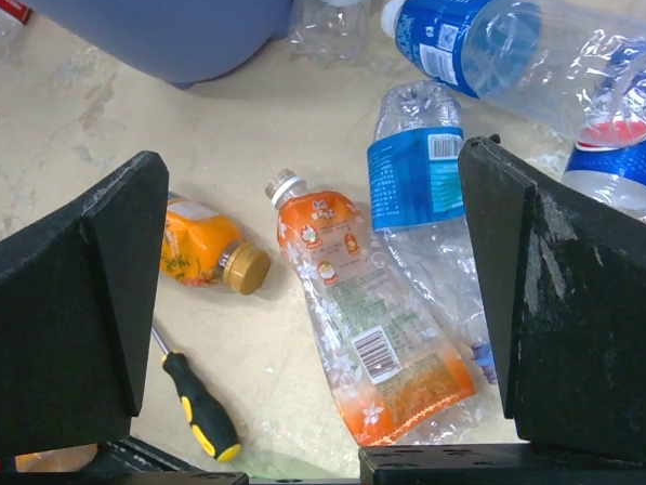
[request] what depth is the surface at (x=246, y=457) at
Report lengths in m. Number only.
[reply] 0.342
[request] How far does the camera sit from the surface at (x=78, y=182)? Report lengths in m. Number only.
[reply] 0.455
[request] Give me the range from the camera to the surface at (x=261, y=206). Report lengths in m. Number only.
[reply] 0.372
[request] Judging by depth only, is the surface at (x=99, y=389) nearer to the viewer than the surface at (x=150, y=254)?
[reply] yes
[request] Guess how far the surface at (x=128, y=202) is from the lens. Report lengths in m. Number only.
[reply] 0.101
